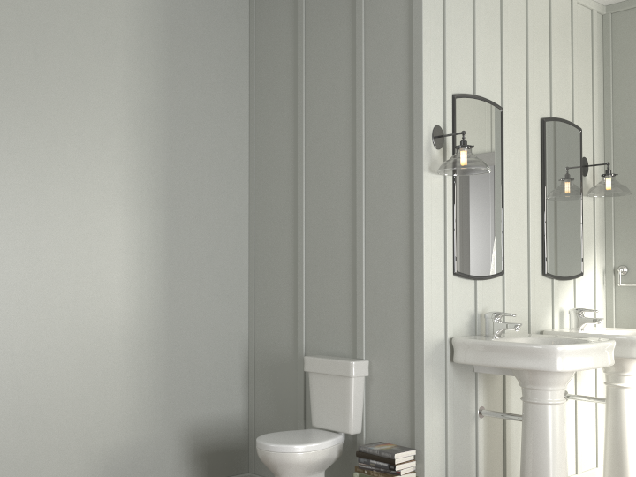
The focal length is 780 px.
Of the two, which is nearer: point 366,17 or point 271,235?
point 366,17

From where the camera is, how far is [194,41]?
412 centimetres

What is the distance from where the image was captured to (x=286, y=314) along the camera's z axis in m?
4.11

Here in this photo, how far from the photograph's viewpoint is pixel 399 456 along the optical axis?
338 cm

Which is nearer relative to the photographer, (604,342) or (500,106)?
(604,342)

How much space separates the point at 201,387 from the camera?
4.06 metres

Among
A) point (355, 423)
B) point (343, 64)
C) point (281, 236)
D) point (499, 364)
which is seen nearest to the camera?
point (499, 364)

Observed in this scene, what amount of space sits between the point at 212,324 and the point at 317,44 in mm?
1556

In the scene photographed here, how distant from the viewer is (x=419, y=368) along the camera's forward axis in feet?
11.5

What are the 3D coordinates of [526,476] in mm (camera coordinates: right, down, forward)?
(911, 1047, 3519)

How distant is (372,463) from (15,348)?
165 centimetres

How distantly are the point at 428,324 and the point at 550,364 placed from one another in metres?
0.53

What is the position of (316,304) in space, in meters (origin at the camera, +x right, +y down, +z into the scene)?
(-0.01, 0.33, 3.97)

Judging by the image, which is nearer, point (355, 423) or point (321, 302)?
point (355, 423)

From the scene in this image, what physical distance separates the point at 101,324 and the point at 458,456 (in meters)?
1.78

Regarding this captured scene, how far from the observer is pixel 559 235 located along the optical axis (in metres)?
4.37

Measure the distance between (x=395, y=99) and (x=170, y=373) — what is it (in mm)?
1745

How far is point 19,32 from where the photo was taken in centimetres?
340

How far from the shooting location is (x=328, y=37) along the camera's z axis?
3.98 meters

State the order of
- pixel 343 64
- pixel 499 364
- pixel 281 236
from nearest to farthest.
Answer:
pixel 499 364, pixel 343 64, pixel 281 236

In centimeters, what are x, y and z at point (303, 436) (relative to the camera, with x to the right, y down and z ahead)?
(-7, 91, 359)

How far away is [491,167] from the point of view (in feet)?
12.8

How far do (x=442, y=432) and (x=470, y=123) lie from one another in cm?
144
